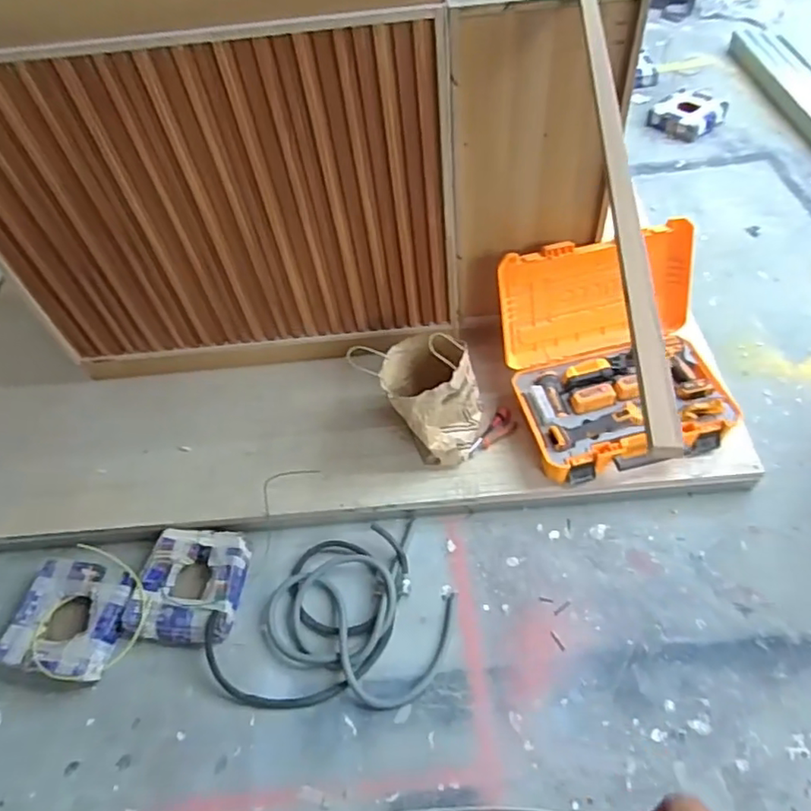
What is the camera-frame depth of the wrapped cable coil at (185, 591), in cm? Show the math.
Opposite edges: (130, 594), (242, 593)
Real size across the line of sight: about 28.7 cm
Size in pixels = sqrt((242 - 130)^2 + (594 - 593)^2) = 112 px
Focal length: about 600 px
Distance from the camera = focal length * real size / size in pixels = 600 * 28.7 / 112 = 153.8 cm
